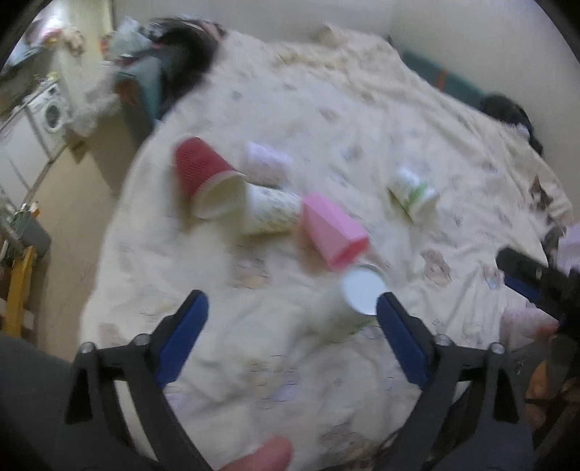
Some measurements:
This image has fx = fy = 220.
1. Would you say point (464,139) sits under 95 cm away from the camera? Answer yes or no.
Yes
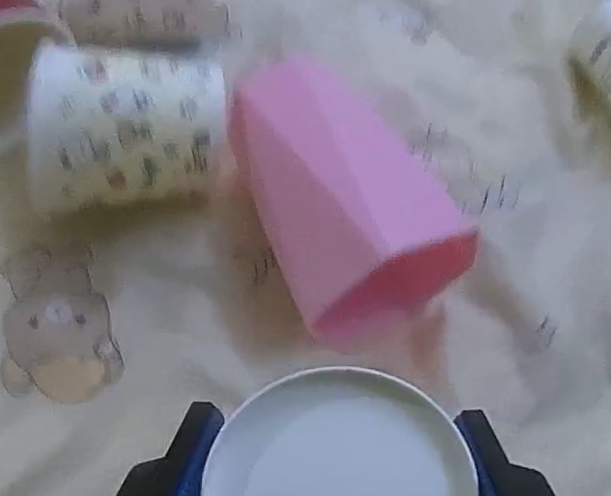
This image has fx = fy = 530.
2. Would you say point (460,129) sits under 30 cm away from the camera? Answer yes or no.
Yes
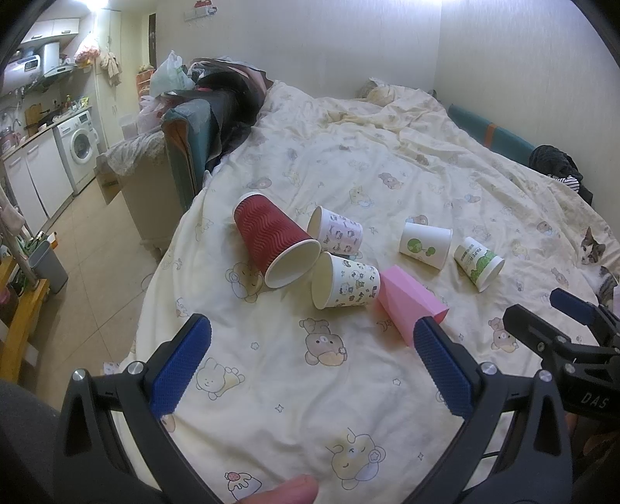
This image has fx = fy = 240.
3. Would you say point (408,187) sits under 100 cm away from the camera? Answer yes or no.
Yes
